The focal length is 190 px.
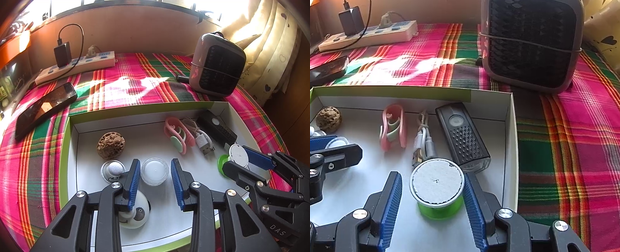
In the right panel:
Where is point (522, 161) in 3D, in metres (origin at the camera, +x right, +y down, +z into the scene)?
(0.051, 0.030, 0.162)

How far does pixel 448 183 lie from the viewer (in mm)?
111

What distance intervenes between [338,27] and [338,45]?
0.702 feet

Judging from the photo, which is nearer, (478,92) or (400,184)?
(400,184)

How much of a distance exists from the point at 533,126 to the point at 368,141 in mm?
166

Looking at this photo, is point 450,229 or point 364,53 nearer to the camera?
point 450,229

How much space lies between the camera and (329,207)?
121 mm

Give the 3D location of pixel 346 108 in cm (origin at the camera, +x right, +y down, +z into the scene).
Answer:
(-14.4, -2.3, 20.4)

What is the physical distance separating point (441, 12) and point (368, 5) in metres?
0.220

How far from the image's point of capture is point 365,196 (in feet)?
0.436

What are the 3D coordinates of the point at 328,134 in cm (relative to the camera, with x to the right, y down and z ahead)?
(-14.7, 0.8, 17.1)

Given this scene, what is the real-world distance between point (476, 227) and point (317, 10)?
0.711m

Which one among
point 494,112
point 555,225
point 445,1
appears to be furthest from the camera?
point 445,1

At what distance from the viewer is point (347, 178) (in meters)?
0.142

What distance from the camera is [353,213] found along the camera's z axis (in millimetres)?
68

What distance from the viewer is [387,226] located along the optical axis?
7.0 cm

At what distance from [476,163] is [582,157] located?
0.113 m

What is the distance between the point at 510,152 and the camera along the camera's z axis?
0.470 ft

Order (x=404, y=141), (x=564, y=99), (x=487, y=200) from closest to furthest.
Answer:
1. (x=487, y=200)
2. (x=404, y=141)
3. (x=564, y=99)

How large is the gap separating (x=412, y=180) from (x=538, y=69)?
0.172m

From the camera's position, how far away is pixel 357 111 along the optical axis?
20.1 centimetres

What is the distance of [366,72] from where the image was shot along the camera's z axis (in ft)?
0.874

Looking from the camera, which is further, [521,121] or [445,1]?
[445,1]
